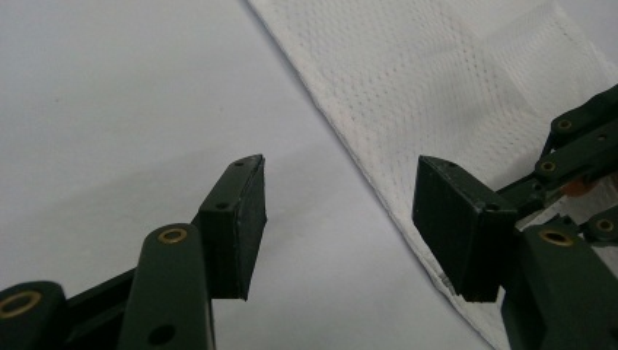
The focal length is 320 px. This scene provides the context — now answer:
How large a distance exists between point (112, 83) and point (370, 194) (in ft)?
0.448

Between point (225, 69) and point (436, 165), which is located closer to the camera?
point (436, 165)

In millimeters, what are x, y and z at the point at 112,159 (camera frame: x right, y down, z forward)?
(-85, -7, 135)

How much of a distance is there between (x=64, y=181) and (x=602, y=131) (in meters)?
0.234

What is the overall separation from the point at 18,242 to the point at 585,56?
406 mm

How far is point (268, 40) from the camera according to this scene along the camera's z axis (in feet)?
0.609

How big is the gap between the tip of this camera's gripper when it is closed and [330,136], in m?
0.064

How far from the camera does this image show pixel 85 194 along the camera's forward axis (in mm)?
127

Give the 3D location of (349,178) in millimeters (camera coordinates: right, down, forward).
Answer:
(21, 2, 164)

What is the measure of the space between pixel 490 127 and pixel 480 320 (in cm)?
12.1

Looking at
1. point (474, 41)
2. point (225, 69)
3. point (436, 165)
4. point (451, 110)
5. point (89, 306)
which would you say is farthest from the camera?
point (474, 41)

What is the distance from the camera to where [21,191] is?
12.2 cm

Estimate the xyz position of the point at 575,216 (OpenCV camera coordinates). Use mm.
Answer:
(163, 25, 192)

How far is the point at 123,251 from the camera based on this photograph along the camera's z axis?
12.3 cm

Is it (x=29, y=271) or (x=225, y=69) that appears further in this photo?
(x=225, y=69)

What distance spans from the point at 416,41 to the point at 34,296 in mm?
232

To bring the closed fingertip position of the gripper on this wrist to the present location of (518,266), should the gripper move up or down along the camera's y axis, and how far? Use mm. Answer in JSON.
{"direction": "down", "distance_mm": 18}

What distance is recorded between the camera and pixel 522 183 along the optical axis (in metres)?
0.156

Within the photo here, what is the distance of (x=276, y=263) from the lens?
13.7 centimetres

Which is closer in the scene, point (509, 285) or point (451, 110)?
point (509, 285)

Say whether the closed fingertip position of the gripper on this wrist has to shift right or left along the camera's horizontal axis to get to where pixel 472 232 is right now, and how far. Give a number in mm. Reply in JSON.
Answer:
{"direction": "right", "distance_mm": 28}

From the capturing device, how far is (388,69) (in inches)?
7.83

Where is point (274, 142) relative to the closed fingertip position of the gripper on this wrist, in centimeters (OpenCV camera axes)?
(-2.7, -1.9, 4.9)

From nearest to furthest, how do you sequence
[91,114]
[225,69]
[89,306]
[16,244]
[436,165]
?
[89,306] < [436,165] < [16,244] < [91,114] < [225,69]

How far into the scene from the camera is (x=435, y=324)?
14.7cm

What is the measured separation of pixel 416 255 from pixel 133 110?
15.3cm

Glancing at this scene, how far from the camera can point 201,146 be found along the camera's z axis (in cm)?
14.9
